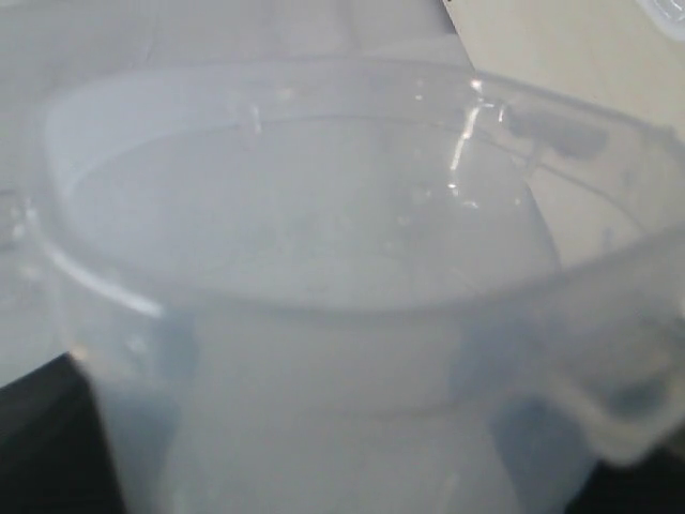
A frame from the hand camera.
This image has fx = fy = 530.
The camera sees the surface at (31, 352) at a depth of 18.9 in.
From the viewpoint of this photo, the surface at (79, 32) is 26.8 in away.
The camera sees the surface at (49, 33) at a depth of 26.9 in.
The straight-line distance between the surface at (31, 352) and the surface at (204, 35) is 16.4 in.
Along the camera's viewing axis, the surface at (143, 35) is 26.4 in out.
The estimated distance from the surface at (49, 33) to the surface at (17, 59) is 2.3 in.
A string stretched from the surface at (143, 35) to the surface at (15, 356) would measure 16.2 in.
